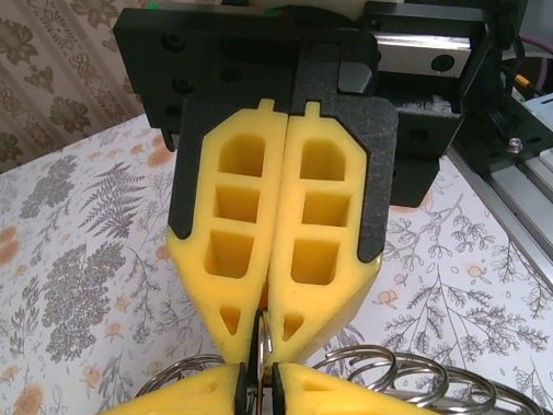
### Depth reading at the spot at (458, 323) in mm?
The camera is 306 mm from the spot at (458, 323).

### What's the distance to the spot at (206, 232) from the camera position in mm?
Roughly 99 mm from the viewpoint.

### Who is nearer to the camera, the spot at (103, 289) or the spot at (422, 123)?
the spot at (422, 123)

